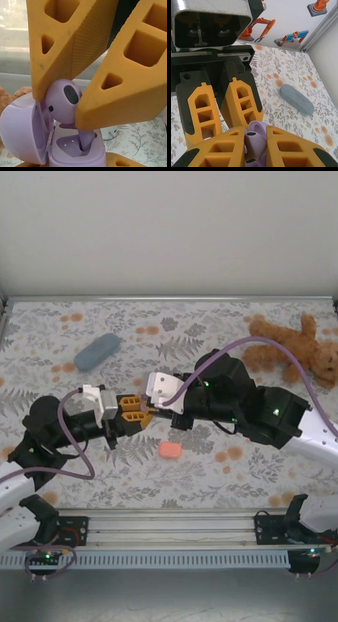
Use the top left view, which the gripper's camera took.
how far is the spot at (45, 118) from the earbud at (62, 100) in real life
approx 1.6 centimetres
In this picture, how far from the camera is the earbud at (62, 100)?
The depth is 7.1 centimetres.
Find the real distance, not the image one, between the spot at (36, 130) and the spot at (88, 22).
About 4.1 centimetres apart.
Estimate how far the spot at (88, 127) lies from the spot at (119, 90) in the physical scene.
I'd say 1.8 centimetres.
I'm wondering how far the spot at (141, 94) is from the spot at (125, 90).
Just about 0.5 centimetres.
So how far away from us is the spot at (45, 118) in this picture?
Looks like 8.3 centimetres.
